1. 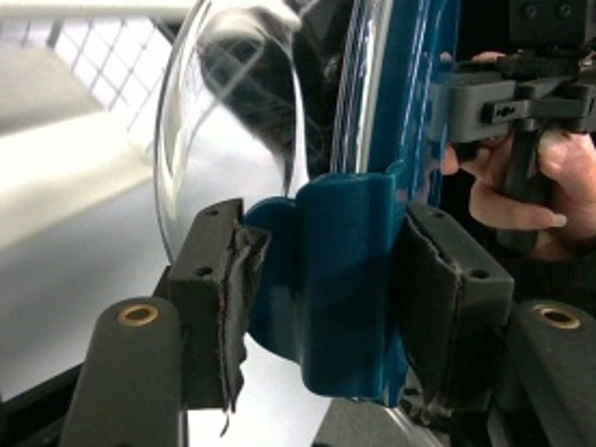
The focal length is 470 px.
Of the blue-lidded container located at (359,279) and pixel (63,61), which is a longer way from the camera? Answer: pixel (63,61)
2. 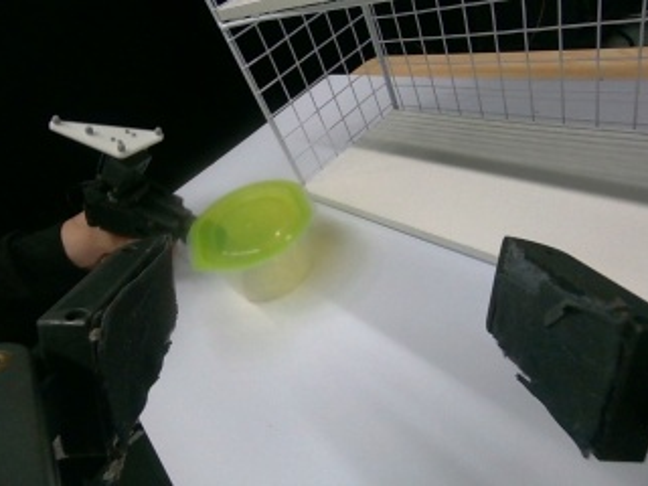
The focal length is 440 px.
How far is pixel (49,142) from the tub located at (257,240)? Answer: ~92.2 cm
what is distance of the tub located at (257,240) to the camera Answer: ~36.6 cm
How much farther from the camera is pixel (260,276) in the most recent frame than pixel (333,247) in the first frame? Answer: 26.5 cm
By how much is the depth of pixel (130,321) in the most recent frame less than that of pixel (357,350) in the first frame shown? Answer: 2.8 cm
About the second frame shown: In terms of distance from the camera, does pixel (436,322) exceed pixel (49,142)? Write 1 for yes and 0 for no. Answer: 0
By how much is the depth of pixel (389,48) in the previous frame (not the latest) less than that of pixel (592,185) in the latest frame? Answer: 21.5 cm
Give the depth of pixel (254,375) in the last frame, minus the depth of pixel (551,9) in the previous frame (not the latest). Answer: 6.8 cm
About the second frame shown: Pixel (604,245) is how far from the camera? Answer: ~28.2 cm
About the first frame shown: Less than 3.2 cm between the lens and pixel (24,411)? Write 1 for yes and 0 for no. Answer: 0
